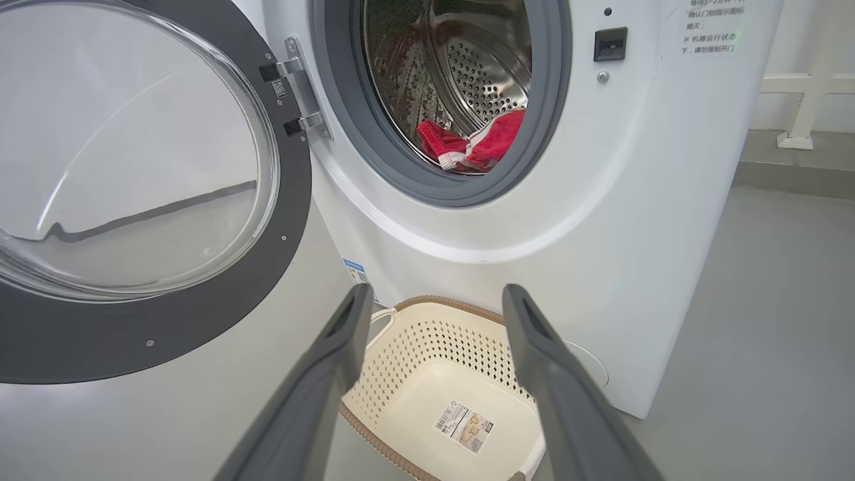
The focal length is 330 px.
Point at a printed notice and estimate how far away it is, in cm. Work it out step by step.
Position in the image: (464, 425)
Edges: (443, 412), (486, 439)
Size in the image = sqrt((486 - 443)^2 + (439 - 412)^2) = 51 px
True size ≈ 7.8 cm
Distance from the camera = focal length * true size / size in the image = 330 * 7.8 / 51 = 50.5 cm
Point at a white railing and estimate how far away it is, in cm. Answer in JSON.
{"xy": [785, 85], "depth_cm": 78.2}
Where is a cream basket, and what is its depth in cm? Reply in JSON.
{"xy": [437, 385], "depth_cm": 58.4}
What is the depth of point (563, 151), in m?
0.314
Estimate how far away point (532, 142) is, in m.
0.325
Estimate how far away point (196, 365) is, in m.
0.766
